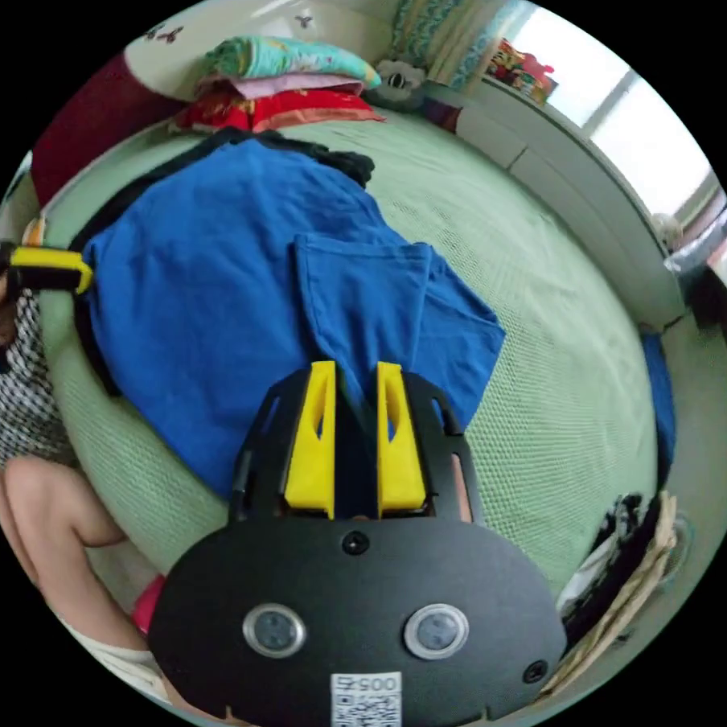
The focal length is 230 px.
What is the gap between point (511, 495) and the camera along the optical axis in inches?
7.29

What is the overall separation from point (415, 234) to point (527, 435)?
30.2cm

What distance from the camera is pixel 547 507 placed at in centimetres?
18.6

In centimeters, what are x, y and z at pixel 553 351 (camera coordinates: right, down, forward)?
(30.5, -2.4, 28.5)

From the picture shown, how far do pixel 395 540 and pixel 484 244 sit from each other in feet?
1.457

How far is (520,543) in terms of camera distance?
166 mm

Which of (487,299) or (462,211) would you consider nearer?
(487,299)

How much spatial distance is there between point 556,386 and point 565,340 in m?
0.121

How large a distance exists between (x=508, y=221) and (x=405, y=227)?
1.259ft

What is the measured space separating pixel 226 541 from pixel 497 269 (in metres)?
0.428

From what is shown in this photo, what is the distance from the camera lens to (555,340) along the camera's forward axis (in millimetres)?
297

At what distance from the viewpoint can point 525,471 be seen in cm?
19.9

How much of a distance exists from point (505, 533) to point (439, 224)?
437 millimetres

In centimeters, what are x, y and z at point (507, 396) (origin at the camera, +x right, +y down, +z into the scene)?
(16.9, 3.6, 23.0)

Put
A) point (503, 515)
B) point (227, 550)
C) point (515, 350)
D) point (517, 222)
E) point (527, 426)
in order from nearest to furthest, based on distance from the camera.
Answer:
point (227, 550) < point (503, 515) < point (527, 426) < point (515, 350) < point (517, 222)

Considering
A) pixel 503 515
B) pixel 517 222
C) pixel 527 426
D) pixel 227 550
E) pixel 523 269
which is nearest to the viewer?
pixel 227 550

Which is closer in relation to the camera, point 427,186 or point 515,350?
point 515,350

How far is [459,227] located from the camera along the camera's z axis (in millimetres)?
335

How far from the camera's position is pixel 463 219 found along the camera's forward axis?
1.164ft

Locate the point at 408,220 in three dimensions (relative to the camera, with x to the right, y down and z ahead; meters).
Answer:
(0.067, -0.215, 0.298)

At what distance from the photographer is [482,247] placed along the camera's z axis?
0.330 meters

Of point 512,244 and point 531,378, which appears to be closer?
point 531,378

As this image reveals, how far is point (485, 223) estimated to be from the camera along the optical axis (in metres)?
0.381
